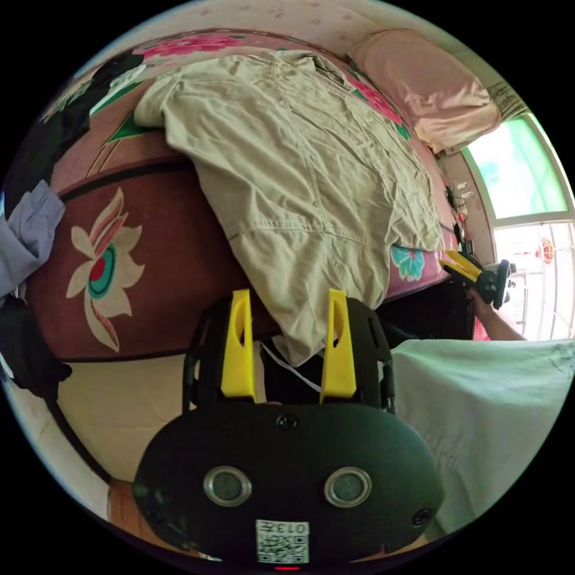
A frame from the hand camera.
[request] Which of point (218, 386) and point (197, 293) is at the greater distance from the camera? Tell me briefly.
[reply] Point (197, 293) is the more distant one.
[request] Which of point (160, 241) and point (217, 392) is at the greater distance from the camera? Tell me briefly.
[reply] Point (160, 241) is the more distant one.
[request] Estimate how far point (224, 259) lies from point (197, 293) in the physical scene. I need it in meters. No need to be exact. Tell me briefly.
[reply] Approximately 0.04 m.
[request] What's the camera's distance to point (256, 320)? I need it in meters. No need to be exact. Tell me briefly.
[reply] Approximately 0.19 m.
[request] How far is point (256, 320) away from point (160, 241)? I need it in meters. No need to be exact. Tell me briefly.
[reply] About 0.13 m.
[request] Based on this photo, what's the distance between point (305, 192) and point (218, 386)? I need it in meters. No need to be exact. Tell me briefly.
[reply] Approximately 0.21 m.
[request] Estimate the camera's range to point (224, 259). I need it in meters. No need to be exact. Tell me briefly.
[reply] It's roughly 0.16 m from the lens.
